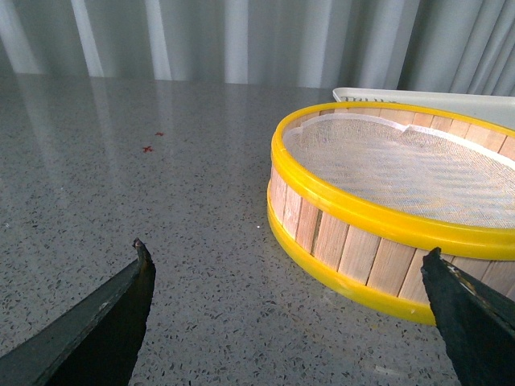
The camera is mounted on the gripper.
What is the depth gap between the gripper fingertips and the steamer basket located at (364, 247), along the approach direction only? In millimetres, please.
About 63 millimetres.
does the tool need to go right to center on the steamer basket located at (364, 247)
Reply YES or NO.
YES.
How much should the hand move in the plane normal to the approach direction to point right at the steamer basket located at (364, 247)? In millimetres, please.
Right 51 millimetres, down 44 millimetres.
